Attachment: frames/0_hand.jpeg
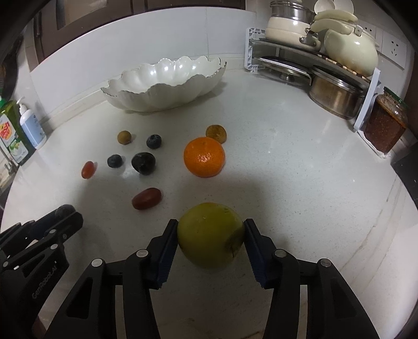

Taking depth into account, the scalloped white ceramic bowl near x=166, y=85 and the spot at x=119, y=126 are 13 cm apart.
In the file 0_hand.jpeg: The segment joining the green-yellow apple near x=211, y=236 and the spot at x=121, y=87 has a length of 42 cm.
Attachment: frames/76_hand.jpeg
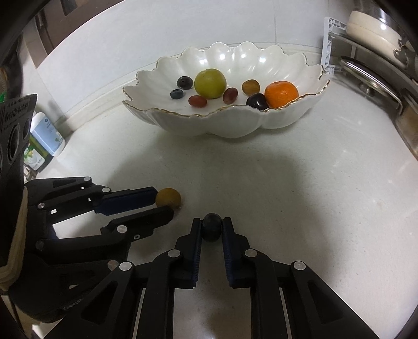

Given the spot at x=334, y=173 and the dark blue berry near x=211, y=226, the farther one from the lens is the spot at x=334, y=173.
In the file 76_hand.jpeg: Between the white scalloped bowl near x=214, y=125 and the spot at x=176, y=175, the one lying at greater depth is the spot at x=176, y=175.
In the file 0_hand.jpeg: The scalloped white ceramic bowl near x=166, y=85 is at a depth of 21 cm.
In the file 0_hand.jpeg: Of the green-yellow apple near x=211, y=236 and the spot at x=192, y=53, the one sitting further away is the spot at x=192, y=53.
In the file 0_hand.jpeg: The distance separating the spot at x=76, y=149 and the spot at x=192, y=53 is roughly 43 cm.
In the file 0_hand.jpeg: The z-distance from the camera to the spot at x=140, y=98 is 22 cm.
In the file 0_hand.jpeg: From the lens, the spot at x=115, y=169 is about 19 cm away.
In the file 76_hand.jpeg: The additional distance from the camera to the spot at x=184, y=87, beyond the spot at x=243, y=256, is 17 cm.
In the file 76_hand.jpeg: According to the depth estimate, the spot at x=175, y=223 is 14 cm from the camera.
